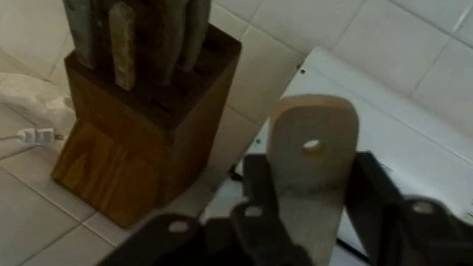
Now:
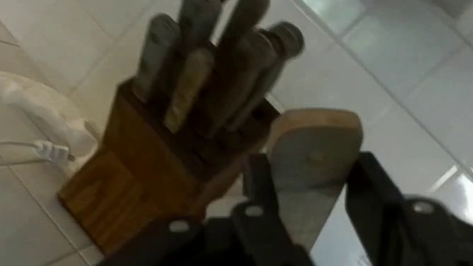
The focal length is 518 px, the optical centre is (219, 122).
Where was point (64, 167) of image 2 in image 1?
[54, 147]
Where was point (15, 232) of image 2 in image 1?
[14, 224]
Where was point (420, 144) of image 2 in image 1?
[405, 27]
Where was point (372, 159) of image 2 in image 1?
on the gripper
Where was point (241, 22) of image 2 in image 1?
out of view
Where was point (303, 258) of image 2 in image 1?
on the gripper
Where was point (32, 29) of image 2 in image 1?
out of view
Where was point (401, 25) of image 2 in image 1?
out of view
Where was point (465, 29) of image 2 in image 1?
out of view
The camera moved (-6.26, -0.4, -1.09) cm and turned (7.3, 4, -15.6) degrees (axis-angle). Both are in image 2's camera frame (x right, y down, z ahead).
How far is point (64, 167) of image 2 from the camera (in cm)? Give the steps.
Match in image 1: (54, 147)
Lens distortion: small
With the camera's turn undone = (54, 147) rotated by (-7.3, -4, 15.6) degrees = (2, 162)
Shift in x = 2 − 64 = -62 px
Pixels from centre = 2 − 219 = -217 px
Depth = (focal length × move right − pixels from centre × move ahead) ÷ shift = (518 × (-6.26) − (-217) × (-1.09)) ÷ (-62) = (-3242.68 − 236.53) ÷ (-62) = -3479.21 ÷ (-62) = 56.1 cm
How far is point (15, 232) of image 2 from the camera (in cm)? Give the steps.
Match in image 1: (14, 224)
Lens distortion: small
With the camera's turn undone = (14, 224) rotated by (-7.3, -4, 15.6) degrees = (-66, 230)
Shift in x = -66 − 15 = -81 px
Pixels from centre = -66 − 219 = -285 px
Depth = (focal length × move right − pixels from centre × move ahead) ÷ shift = (518 × (-6.26) − (-285) × (-1.09)) ÷ (-81) = (-3242.68 − 310.65) ÷ (-81) = -3553.33 ÷ (-81) = 43.9 cm
